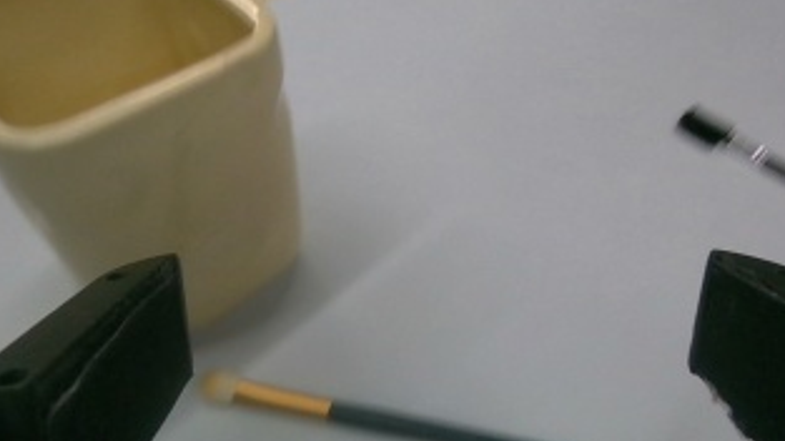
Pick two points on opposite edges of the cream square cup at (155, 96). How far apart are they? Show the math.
Real size ~ 8.4 cm
Endpoints: (16, 199), (268, 13)
Size in the image = sqrt((268 - 16)**2 + (199 - 13)**2) = 313 px
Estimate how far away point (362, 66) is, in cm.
32.9
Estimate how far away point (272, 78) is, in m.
0.159
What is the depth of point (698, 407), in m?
0.208
